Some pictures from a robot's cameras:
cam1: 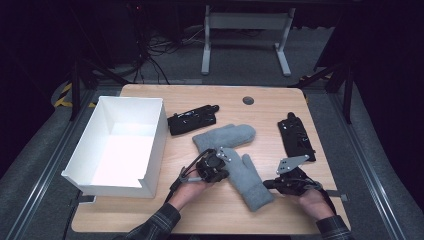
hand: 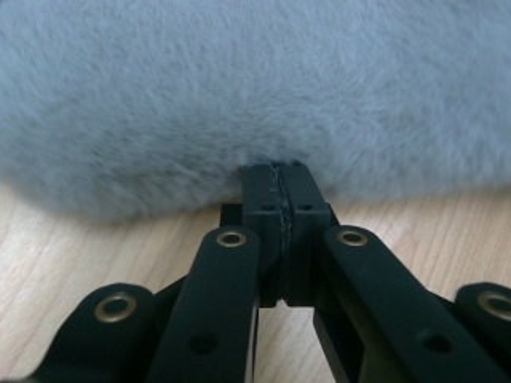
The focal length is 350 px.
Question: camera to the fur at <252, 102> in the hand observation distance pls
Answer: 0.100 meters.

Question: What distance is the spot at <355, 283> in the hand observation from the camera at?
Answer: 0.061 meters.

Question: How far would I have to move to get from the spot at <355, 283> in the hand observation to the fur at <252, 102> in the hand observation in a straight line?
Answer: 0.060 meters.

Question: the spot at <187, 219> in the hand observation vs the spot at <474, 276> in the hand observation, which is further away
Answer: The spot at <474, 276> in the hand observation.

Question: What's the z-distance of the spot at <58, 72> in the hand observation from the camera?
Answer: 0.091 meters.

